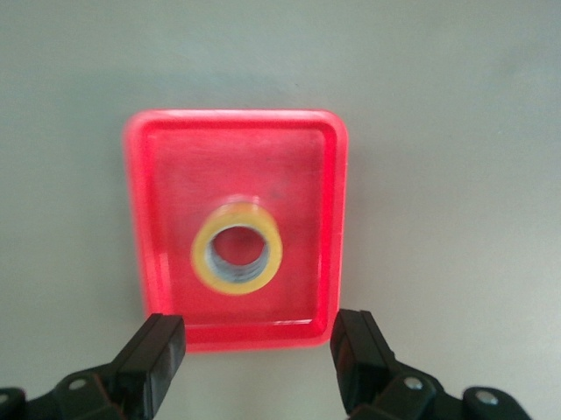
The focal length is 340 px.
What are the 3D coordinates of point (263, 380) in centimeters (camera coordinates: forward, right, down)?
(54.6, -3.1, 27.4)

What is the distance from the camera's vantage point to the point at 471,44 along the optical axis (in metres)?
0.424

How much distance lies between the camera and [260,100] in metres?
0.424

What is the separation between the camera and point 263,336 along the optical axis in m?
0.501

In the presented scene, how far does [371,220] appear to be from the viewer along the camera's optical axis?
481mm

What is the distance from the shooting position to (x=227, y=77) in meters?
0.413

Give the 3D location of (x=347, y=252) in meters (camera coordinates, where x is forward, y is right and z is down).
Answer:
(0.492, 0.094, 0.060)

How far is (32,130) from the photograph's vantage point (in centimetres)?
41.3

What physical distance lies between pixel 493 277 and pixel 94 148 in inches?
23.79

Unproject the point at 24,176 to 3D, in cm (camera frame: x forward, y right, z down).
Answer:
(42.7, -32.9, -4.5)

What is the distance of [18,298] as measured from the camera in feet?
1.551

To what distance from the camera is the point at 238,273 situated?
0.462m

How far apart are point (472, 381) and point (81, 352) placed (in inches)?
25.23

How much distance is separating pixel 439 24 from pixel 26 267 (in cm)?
62.8

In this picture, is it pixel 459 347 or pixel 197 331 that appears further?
pixel 459 347

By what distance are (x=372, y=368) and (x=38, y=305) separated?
1.709ft

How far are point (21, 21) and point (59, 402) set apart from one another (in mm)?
453

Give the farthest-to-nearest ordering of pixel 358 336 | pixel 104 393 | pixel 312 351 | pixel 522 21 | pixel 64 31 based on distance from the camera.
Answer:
pixel 312 351 → pixel 522 21 → pixel 64 31 → pixel 358 336 → pixel 104 393

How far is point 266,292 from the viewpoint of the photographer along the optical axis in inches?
19.70

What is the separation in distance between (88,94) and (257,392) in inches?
19.72

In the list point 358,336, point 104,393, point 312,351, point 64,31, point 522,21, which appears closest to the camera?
point 104,393

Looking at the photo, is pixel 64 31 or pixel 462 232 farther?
pixel 462 232
